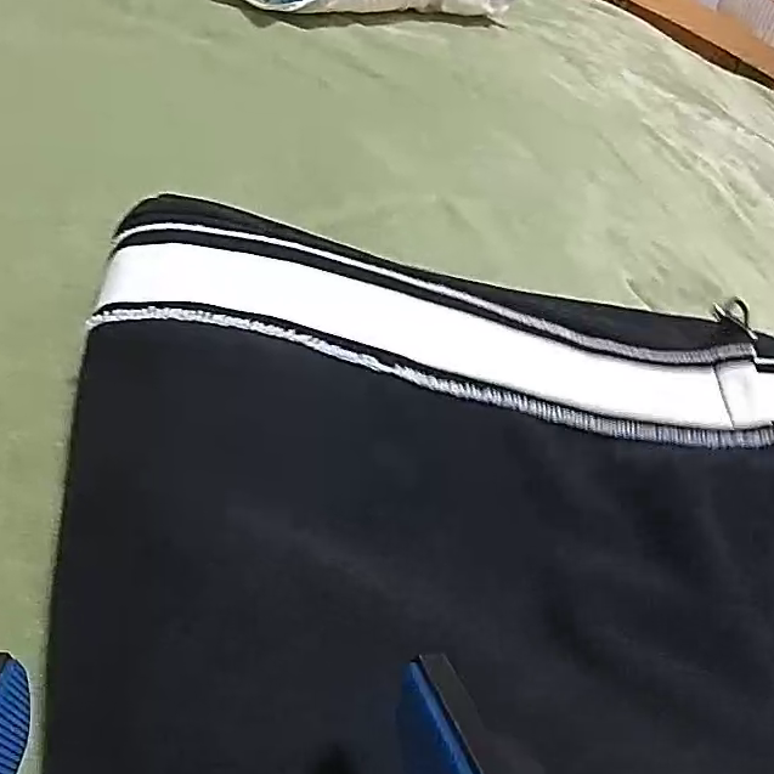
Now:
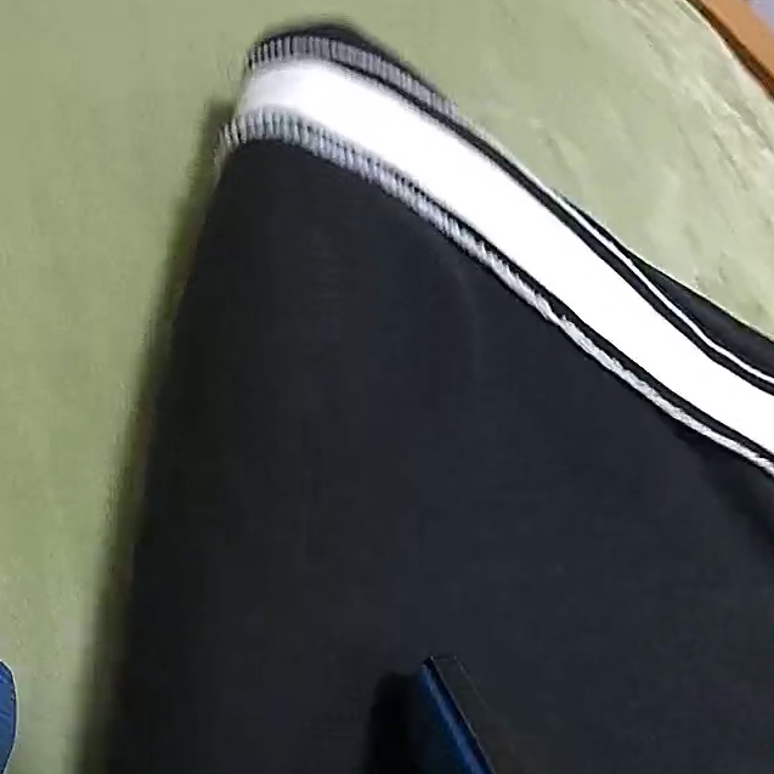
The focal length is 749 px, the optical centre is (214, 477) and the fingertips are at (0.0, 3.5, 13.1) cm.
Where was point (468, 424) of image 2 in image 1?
[340, 483]
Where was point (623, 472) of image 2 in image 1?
[522, 483]
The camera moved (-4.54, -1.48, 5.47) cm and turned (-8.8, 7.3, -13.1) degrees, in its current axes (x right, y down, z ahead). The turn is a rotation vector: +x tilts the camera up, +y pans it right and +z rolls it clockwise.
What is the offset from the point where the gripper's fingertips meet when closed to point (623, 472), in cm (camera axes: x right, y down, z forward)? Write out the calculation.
Match in image 1: (522, 483)
Lens distortion: too large to triangulate
Depth by eye ≈ 18.0 cm
Right of the camera ≈ 11.0 cm
Down from the camera ≈ -0.2 cm
From the fingertips = (right, down, depth) - fingertips = (11.0, -0.2, 18.0) - (0.0, 3.5, 13.1) = (11.0, -3.7, 4.9) cm
Between the fingers? no
